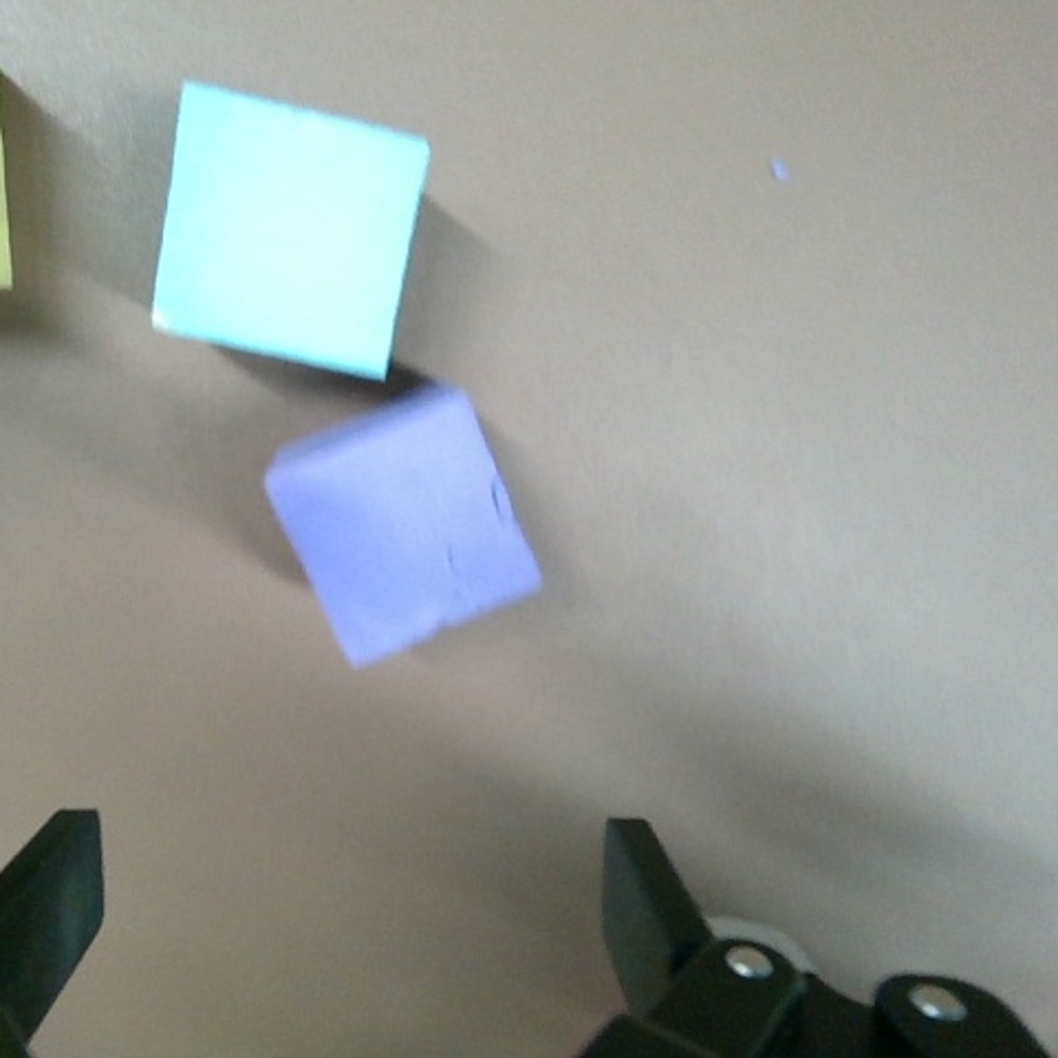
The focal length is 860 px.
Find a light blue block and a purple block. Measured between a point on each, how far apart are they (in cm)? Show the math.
Light blue block: at (292, 203), depth ≈ 21.2 cm
Purple block: at (393, 508), depth ≈ 23.2 cm
Gap across the image ≈ 7.9 cm
Depth gap = 23.2 − 21.2 = 2.0 cm
Straight-line distance = √(gap across the image² + depth gap²) = √(7.9² + 2.0²) = 8.1 cm
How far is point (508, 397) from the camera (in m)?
0.287
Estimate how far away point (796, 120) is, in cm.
27.1
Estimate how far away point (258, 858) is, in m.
0.322
